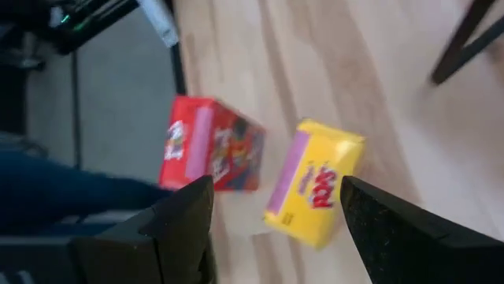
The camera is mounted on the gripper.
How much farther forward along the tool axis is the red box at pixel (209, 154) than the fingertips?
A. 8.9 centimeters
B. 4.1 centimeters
A
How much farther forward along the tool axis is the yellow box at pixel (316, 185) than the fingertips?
2.2 centimeters
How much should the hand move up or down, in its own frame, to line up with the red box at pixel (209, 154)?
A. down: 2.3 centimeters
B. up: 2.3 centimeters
A
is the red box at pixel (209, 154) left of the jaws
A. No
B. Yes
B
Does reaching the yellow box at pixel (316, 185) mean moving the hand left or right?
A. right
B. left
A
